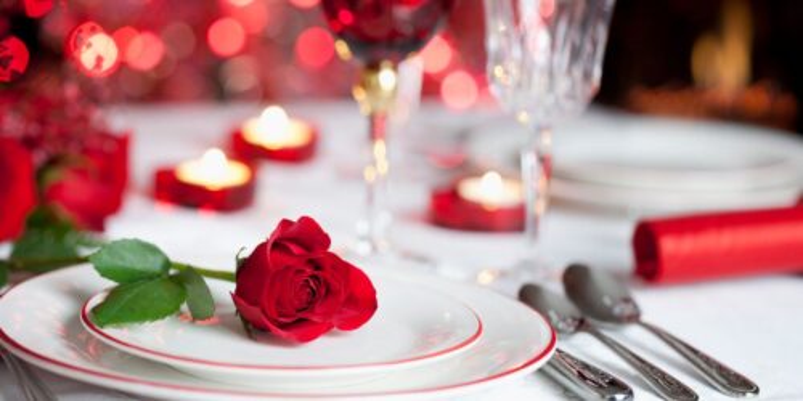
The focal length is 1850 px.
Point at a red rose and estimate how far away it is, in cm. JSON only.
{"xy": [301, 286], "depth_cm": 81.4}
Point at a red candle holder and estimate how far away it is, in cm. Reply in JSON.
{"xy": [472, 214], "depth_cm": 119.1}
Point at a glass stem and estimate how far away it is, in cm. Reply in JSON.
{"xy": [376, 188], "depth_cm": 115.7}
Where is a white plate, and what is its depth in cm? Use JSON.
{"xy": [318, 360], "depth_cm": 79.4}
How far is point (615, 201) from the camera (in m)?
1.229
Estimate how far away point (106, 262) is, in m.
0.834
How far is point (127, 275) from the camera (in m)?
0.837
